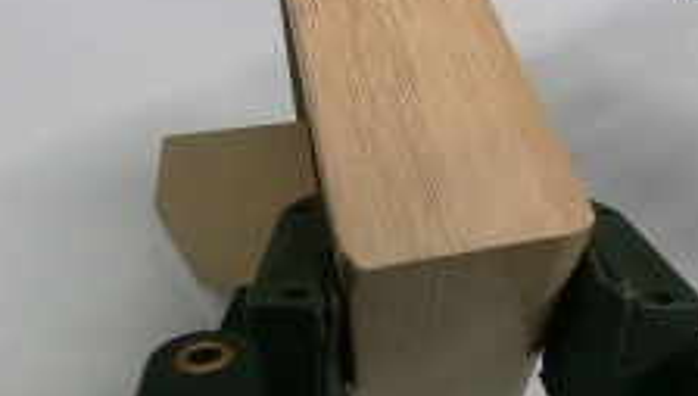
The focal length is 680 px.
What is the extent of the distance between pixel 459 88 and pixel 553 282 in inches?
0.93

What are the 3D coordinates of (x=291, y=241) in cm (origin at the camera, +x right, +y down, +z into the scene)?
(-0.7, 0.5, 8.3)

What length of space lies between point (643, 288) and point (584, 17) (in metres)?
0.296

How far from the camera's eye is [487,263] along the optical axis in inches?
2.58

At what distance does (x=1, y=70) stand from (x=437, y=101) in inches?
8.63

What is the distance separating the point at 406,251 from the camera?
0.063 meters

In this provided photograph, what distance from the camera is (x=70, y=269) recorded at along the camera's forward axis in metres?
0.197

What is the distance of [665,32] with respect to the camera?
0.332 m

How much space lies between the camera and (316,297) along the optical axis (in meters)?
0.071

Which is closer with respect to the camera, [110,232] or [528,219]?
[528,219]

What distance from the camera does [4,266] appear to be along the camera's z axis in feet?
0.640

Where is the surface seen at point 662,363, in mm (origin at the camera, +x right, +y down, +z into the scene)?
(31, 16, 64)

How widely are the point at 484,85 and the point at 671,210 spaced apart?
0.205 meters

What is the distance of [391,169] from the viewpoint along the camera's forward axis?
0.225ft

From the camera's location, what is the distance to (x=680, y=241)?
240 millimetres

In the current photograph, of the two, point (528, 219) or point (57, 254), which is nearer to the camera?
point (528, 219)

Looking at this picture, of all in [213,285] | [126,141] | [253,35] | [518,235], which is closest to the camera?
[518,235]

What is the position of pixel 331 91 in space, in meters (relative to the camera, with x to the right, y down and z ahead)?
(-0.002, -0.012, 0.076)

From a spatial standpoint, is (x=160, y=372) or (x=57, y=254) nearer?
(x=160, y=372)

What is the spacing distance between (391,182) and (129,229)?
15.9cm

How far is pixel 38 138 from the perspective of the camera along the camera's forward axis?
22.8cm

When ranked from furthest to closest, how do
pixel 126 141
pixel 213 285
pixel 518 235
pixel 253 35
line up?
pixel 253 35, pixel 126 141, pixel 213 285, pixel 518 235

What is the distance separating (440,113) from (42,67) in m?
0.217
